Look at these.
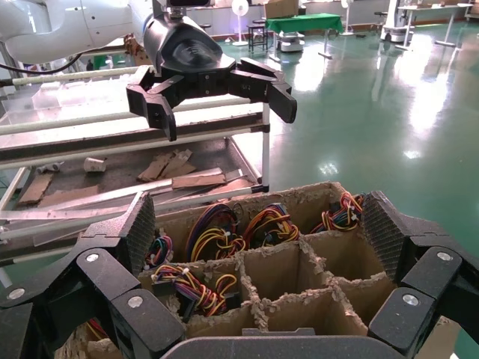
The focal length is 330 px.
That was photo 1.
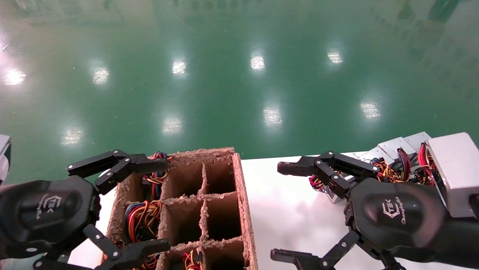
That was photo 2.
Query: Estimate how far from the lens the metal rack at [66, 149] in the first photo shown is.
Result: 1.05 meters
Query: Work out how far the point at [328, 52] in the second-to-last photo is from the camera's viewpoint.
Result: 5.84 meters
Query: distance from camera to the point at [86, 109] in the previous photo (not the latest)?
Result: 1.23 meters
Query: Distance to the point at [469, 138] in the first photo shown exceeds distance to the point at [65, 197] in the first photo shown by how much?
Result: 1.51 meters
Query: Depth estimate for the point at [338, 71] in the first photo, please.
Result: 4.87 meters
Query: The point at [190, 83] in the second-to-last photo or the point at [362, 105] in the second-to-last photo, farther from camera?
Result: the point at [362, 105] in the second-to-last photo
